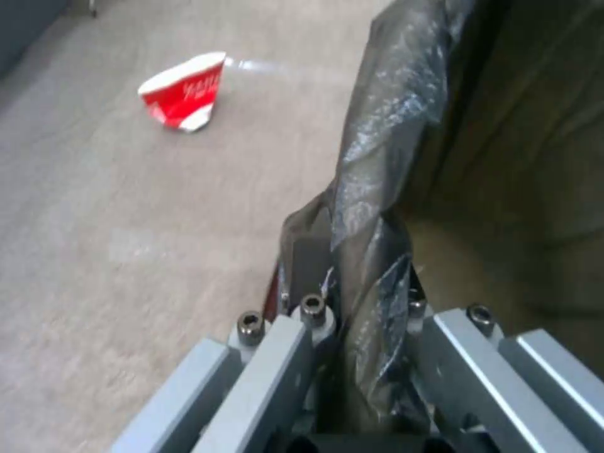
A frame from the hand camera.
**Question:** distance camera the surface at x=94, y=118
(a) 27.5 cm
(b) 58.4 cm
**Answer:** b

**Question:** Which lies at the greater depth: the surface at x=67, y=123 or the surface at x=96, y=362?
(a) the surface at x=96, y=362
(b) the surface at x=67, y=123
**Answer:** b

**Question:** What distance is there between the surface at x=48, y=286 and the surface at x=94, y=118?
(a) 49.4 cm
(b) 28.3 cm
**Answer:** b

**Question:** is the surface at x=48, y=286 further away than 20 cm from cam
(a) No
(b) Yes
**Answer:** b

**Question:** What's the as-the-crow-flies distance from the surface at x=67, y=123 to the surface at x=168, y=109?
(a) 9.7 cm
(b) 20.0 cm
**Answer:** b

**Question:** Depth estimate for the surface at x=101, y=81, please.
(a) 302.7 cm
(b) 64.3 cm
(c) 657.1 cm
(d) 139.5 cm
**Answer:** b

